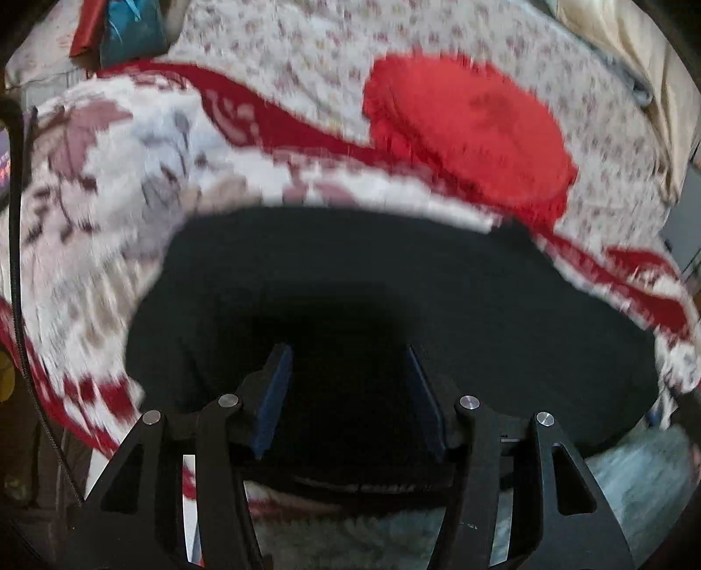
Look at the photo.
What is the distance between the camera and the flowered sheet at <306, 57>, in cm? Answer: 38.4 cm
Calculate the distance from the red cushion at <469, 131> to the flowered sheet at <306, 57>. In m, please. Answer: 0.346 m
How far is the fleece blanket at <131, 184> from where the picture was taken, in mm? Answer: 173 mm
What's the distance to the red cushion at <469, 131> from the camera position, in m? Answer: 0.314 m
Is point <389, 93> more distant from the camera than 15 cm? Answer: Yes
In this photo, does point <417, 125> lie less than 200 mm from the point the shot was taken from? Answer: No
